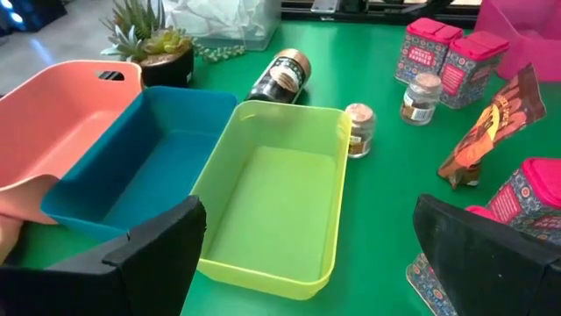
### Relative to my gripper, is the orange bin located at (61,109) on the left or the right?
left

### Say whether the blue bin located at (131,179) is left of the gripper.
yes

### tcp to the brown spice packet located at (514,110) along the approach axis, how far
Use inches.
5.5 in

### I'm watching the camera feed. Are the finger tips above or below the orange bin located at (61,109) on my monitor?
below

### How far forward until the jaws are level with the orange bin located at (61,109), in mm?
285 mm

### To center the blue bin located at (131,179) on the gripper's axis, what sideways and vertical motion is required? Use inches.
7.5 in to the left, 3.2 in down

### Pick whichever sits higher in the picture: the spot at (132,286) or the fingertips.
the fingertips

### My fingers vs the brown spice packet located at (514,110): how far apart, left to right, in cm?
18.2 cm to the right

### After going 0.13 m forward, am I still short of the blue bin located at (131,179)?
yes

